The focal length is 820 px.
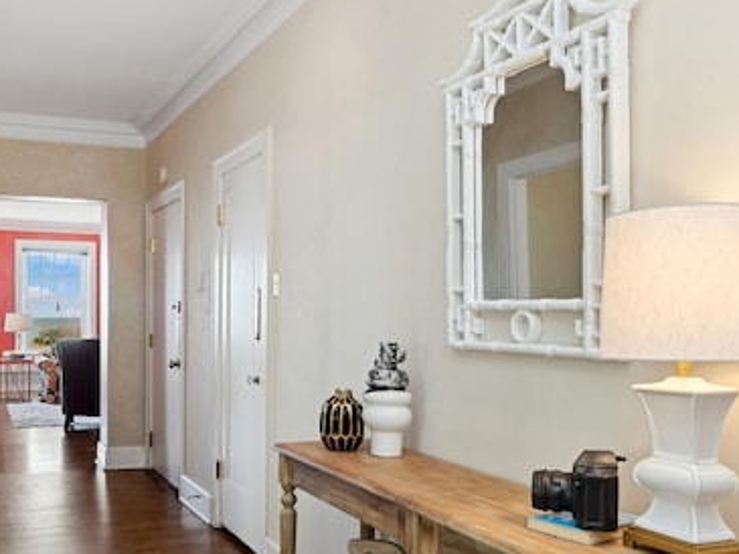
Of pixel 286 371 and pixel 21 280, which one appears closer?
pixel 286 371

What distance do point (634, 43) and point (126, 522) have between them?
3809 millimetres

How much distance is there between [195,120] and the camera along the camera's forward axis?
4.99m

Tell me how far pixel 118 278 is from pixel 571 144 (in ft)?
15.7

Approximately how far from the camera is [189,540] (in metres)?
4.21

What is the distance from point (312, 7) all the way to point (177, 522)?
2908 millimetres

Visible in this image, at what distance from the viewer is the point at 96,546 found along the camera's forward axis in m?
4.03

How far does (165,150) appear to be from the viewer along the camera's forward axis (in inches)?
224

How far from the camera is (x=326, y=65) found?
327 centimetres

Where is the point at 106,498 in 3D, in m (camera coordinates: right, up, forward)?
(-1.70, -1.43, 5.09)

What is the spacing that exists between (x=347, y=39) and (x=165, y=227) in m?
2.99

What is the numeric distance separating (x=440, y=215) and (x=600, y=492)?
112 centimetres

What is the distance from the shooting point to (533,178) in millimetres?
2114

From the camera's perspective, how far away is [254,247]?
401 centimetres

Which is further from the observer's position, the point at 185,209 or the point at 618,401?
the point at 185,209

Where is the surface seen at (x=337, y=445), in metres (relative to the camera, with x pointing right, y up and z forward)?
(-0.10, -0.52, 2.52)

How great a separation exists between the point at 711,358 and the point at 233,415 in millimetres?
3208

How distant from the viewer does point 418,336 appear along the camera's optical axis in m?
2.60

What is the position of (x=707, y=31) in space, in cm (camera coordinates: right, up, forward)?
(65, 48, 170)

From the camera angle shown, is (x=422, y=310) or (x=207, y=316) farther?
(x=207, y=316)

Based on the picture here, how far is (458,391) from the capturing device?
2393 millimetres

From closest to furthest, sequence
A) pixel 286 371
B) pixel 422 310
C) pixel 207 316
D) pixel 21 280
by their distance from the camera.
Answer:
pixel 422 310 → pixel 286 371 → pixel 207 316 → pixel 21 280

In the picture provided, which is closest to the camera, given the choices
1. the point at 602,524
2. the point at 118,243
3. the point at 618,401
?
the point at 602,524
